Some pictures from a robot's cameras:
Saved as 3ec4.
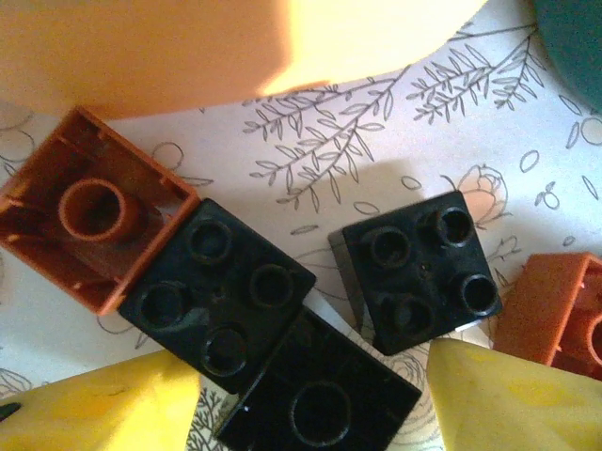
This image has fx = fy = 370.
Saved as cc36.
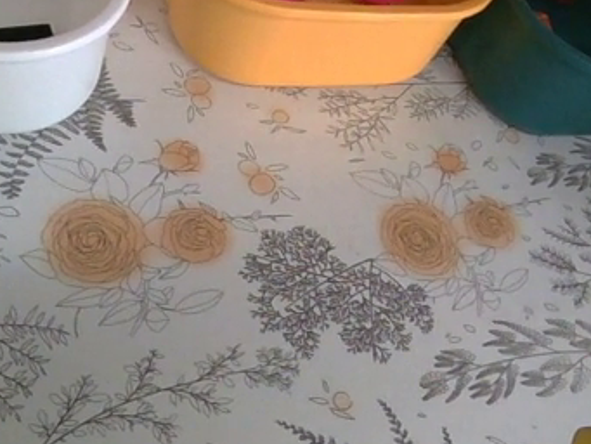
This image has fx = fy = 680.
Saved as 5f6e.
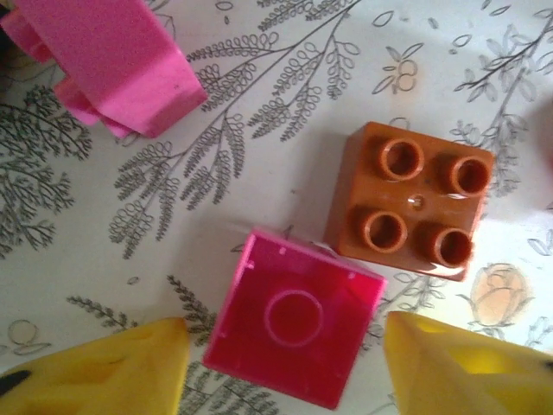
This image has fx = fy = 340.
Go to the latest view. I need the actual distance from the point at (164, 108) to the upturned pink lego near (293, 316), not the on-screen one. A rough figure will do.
Around 6 cm, point to point.
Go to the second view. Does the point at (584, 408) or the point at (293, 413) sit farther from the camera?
Probably the point at (584, 408).
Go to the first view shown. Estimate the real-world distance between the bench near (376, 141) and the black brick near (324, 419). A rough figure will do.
It comes to 7 cm.
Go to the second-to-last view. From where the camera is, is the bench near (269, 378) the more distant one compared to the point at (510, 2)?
Nope.
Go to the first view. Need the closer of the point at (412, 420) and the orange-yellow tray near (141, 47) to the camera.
The closer one is the orange-yellow tray near (141, 47).
